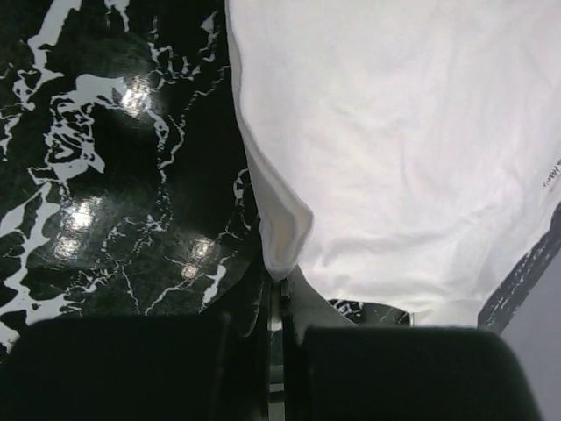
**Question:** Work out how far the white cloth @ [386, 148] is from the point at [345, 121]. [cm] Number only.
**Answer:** 5

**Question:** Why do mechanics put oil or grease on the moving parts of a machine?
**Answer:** It reduces friction, so the parts move smoothly and wear out more slowly.

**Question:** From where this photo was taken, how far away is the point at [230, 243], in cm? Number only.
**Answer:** 22

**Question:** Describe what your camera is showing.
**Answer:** A white piece of fabric is spread over a shiny black surface with white marble-like veins, with its edge by the dark gripper at the bottom of the view.

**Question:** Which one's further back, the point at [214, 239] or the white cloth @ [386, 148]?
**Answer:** white cloth @ [386, 148]

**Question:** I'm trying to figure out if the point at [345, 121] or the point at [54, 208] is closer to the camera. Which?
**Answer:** point at [54, 208]

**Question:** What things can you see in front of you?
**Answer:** I can see white fabric, a black marble-patterned surface and my dark gripper.

